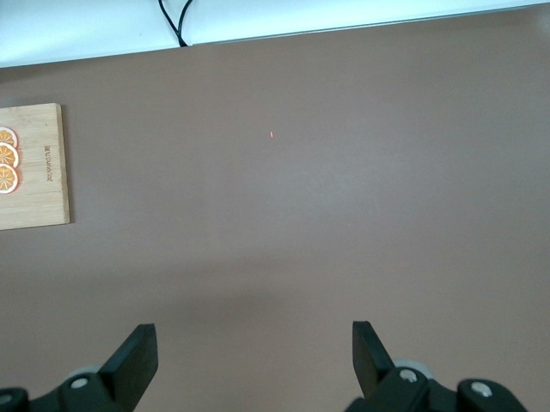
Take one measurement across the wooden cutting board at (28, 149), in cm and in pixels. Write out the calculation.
Real size ≈ 23.4 cm
Endpoints: (25, 107), (35, 226)
Size in pixels = √((35 - 25)² + (226 - 107)²) = 119 px
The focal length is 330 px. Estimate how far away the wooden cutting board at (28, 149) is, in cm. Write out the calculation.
Depth = focal length × real size / size in pixels = 330 × 23.4 / 119 = 64.9 cm
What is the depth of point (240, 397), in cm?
62.9
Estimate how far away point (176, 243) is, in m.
0.64
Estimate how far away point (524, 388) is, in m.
0.61
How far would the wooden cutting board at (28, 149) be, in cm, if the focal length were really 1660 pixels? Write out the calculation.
Depth = focal length × real size / size in pixels = 1660 × 23.4 / 119 = 326.4 cm
